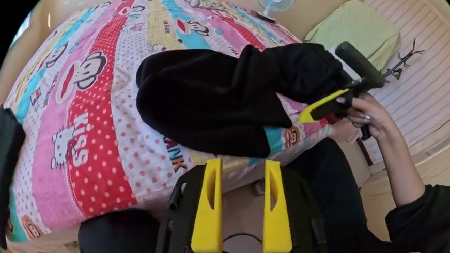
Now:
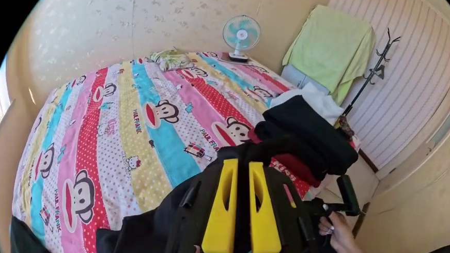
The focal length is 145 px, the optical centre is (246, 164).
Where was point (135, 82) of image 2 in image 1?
[165, 6]
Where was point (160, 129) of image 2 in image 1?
[190, 35]
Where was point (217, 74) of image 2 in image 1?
[245, 21]
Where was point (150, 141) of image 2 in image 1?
[179, 39]
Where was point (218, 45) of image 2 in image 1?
[250, 2]
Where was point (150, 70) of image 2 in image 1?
[180, 3]
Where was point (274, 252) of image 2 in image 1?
on the gripper
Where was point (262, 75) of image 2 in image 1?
[287, 35]
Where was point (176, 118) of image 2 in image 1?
[206, 33]
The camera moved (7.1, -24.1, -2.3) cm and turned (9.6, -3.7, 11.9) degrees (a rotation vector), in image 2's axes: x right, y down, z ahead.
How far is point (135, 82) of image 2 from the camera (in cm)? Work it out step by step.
Same point in image 1: (165, 6)
Lens distortion: too large to triangulate
Depth by eye ≈ 70.6 cm
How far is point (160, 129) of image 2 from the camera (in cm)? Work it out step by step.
Same point in image 1: (190, 35)
Lens distortion: too large to triangulate
Depth by eye ≈ 54.2 cm
